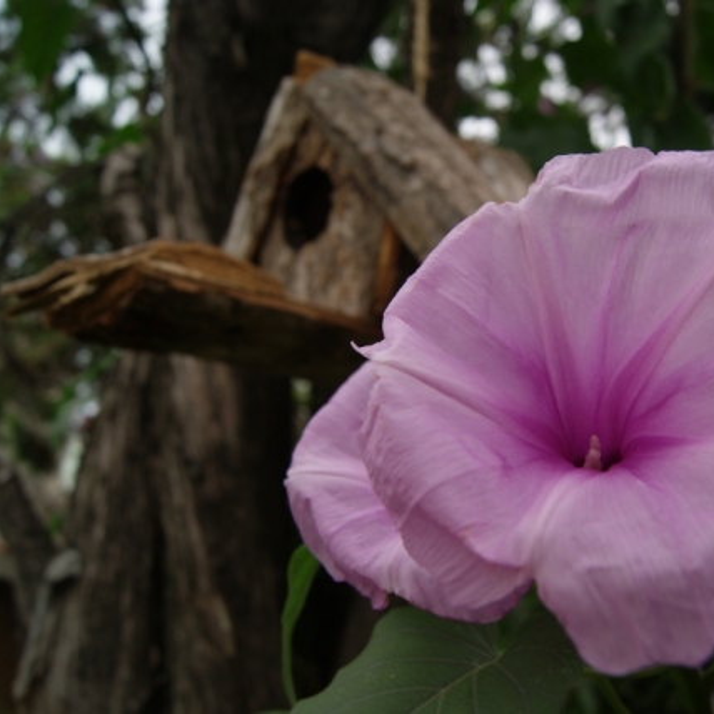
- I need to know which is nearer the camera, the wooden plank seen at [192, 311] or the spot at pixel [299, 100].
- The wooden plank seen at [192, 311] is closer.
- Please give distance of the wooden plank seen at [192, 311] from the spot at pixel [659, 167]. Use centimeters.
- 24.3 centimeters
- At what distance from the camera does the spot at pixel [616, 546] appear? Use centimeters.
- 18.6 centimeters from the camera.
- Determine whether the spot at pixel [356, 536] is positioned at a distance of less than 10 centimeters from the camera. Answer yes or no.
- no
